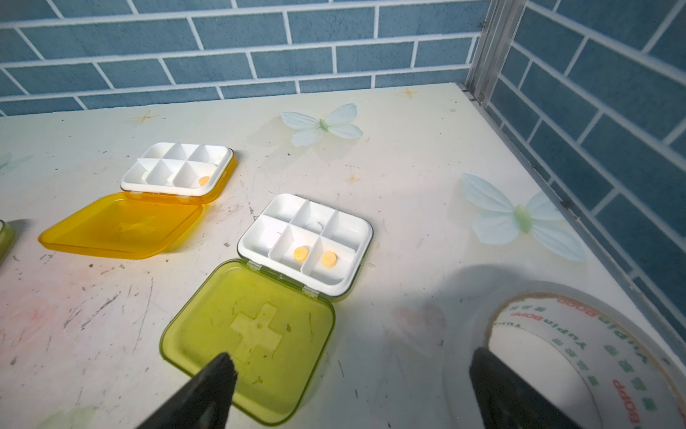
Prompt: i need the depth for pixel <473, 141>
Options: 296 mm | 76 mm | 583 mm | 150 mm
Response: 296 mm

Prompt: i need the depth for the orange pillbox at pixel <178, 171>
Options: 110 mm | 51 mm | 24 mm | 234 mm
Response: 234 mm

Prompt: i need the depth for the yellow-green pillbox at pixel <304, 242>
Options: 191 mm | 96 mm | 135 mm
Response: 191 mm

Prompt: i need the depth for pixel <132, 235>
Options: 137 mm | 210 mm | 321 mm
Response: 210 mm

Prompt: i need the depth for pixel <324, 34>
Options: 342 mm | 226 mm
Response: 342 mm

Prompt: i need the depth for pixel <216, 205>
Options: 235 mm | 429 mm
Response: 235 mm

